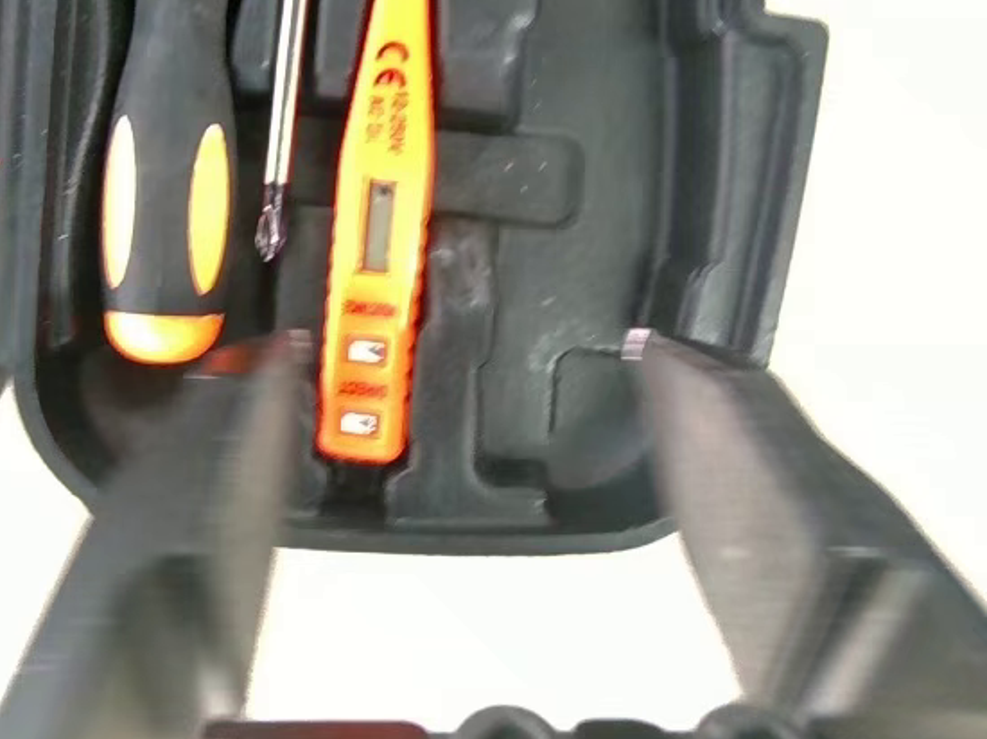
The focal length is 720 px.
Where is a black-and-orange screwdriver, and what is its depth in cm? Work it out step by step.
Pixel: (167, 189)
Endpoints: (112, 131), (233, 139)
Span in the image = √((233 - 112)² + (139 - 131)²) = 121 px
Actual span ≈ 2.1 cm
Depth = focal length × actual span / span in the image = 720 × 2.1 / 121 = 12.5 cm
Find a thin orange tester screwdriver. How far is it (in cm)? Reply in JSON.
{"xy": [372, 208], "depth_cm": 13.0}
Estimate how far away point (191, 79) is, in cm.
12.7
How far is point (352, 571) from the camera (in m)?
0.15
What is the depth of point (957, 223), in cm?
15.1
